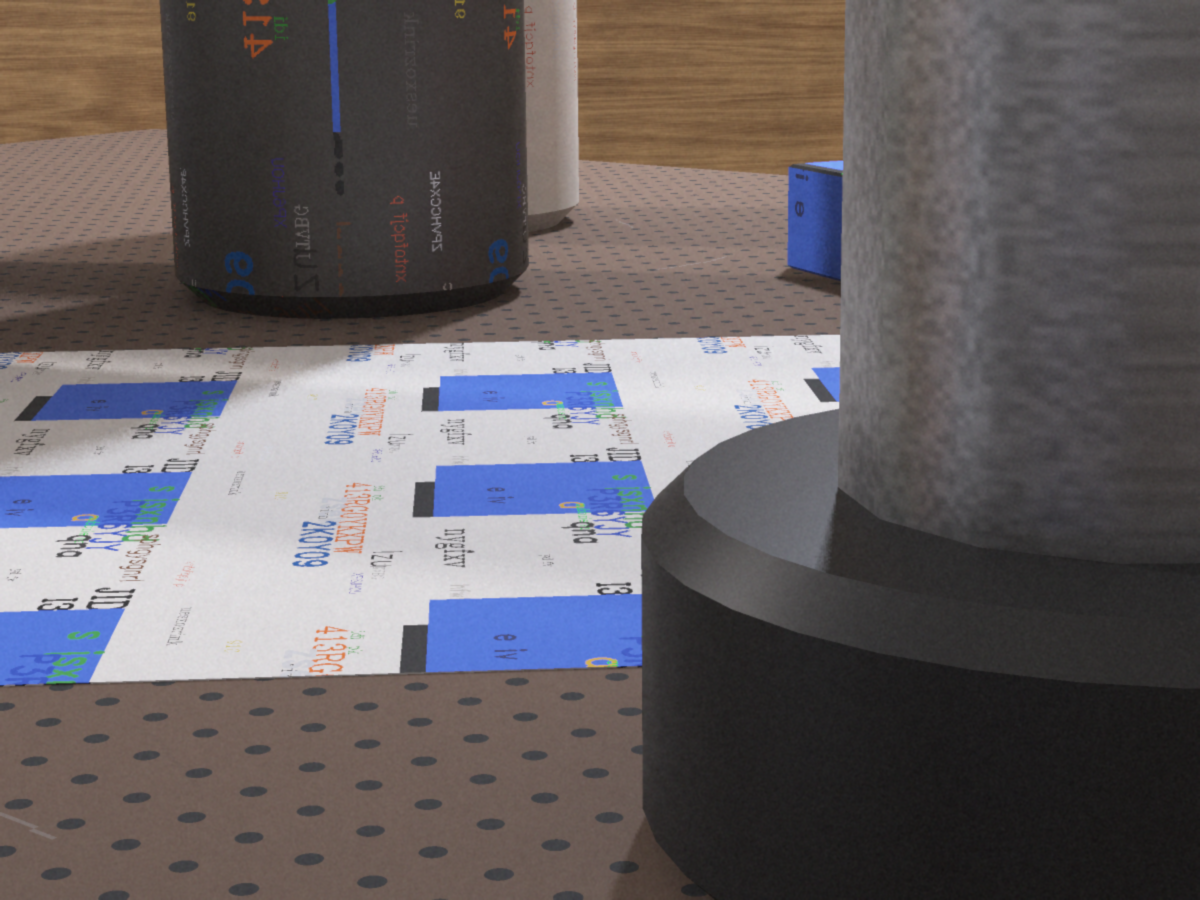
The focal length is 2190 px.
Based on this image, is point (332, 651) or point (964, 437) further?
point (332, 651)

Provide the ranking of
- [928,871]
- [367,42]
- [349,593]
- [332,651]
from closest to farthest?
[928,871]
[332,651]
[349,593]
[367,42]

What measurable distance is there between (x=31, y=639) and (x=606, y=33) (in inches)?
102.04

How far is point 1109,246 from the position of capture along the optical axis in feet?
0.57

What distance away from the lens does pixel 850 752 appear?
174mm

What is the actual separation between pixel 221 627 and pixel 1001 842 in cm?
13.4

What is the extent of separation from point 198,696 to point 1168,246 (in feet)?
0.42

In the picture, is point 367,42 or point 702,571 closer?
point 702,571

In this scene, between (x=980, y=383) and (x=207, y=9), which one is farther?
(x=207, y=9)

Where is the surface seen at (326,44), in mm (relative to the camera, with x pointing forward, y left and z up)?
(475, 59, 88)

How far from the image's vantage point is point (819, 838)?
0.18 m

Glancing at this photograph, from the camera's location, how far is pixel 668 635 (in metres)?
0.19

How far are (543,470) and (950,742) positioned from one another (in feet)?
0.63

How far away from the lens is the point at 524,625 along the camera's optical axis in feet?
0.91

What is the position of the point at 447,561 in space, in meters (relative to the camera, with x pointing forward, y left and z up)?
(0.305, 0.021, -0.016)

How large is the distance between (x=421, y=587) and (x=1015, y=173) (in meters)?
0.14

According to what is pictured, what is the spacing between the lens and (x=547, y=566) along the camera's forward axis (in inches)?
11.89

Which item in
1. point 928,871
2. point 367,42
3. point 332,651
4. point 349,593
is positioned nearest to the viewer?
point 928,871

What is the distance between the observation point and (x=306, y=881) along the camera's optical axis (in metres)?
0.20

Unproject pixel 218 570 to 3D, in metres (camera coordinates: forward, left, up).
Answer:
(0.302, 0.053, -0.017)

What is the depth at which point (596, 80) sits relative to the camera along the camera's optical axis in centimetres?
281.5

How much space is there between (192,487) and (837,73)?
8.481 feet

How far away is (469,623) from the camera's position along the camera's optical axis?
10.93 inches
